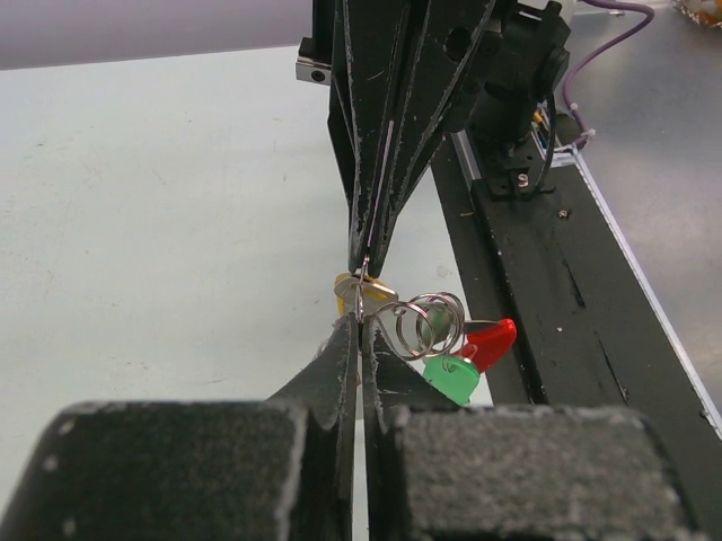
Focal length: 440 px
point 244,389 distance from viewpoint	35.7 cm
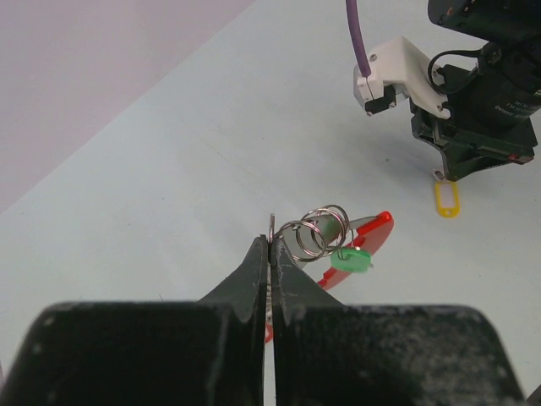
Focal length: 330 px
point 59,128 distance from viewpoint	50.3 cm
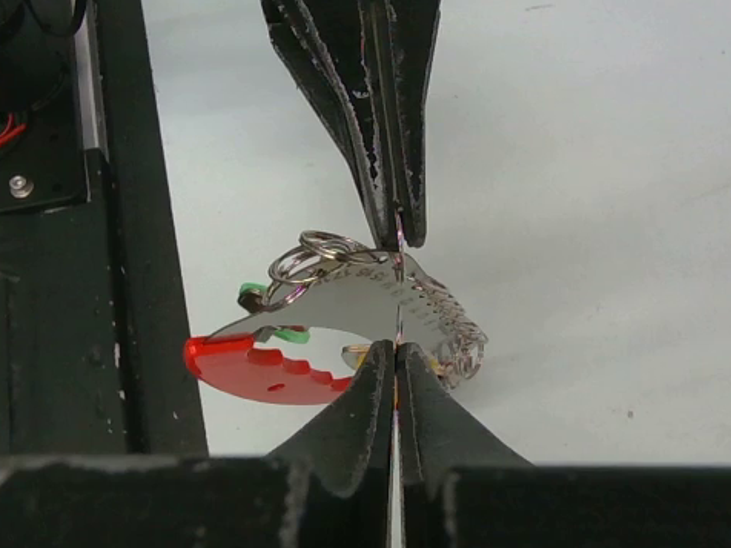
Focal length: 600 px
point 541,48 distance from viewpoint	47.1 cm
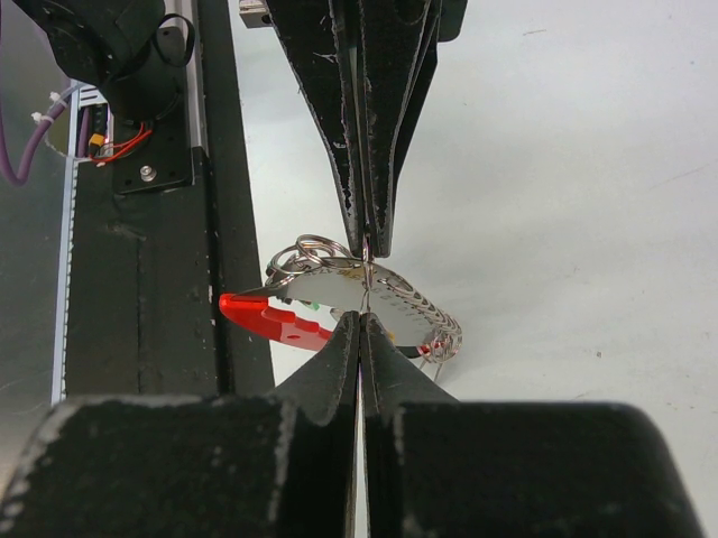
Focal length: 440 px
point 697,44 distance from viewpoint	43.5 cm
